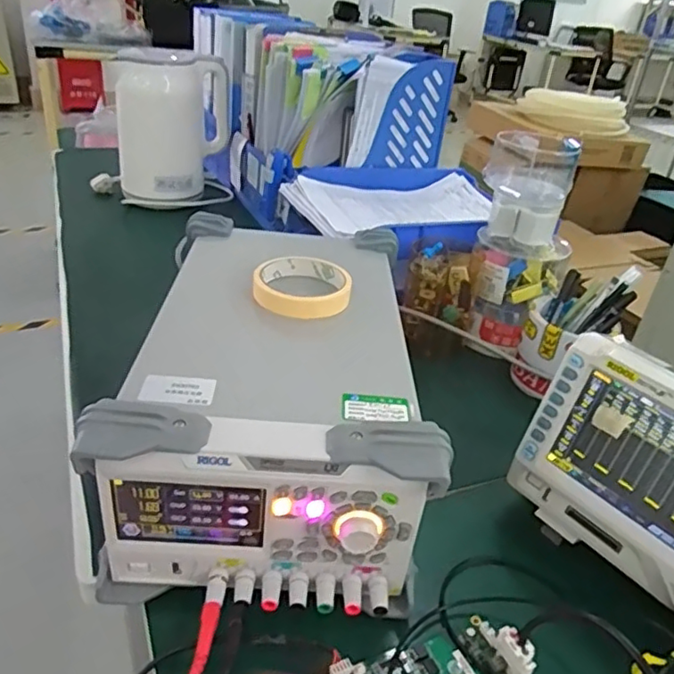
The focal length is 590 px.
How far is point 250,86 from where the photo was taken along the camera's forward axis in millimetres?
1175

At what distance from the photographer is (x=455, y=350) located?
75.6cm

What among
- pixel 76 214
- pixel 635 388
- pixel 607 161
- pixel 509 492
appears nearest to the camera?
pixel 635 388

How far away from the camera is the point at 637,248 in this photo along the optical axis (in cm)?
228.5

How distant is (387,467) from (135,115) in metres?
1.08

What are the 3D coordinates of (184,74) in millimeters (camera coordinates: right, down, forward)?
(-300, -515, 1165)

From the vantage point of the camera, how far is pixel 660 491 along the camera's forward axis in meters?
0.44

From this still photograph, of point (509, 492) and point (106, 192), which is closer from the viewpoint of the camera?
point (509, 492)

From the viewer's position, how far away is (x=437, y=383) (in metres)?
0.76

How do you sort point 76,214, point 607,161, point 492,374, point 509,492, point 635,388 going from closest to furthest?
point 635,388, point 509,492, point 492,374, point 76,214, point 607,161

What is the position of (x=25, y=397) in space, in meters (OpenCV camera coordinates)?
(-1.096, 0.212, 2.090)

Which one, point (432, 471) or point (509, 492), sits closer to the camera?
point (432, 471)

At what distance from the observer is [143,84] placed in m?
1.16

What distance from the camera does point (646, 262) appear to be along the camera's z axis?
224.9cm

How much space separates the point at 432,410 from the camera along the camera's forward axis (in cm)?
77.0

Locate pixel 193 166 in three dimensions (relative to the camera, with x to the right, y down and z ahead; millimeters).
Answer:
(-301, -359, 1248)

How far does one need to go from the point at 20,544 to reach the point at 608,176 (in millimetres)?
2689

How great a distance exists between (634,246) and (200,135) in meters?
1.77

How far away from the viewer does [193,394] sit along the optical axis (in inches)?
16.52

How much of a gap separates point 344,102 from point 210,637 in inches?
32.69

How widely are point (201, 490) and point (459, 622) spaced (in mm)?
220

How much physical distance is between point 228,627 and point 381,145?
79.0cm

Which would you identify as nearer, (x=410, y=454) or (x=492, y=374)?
(x=410, y=454)
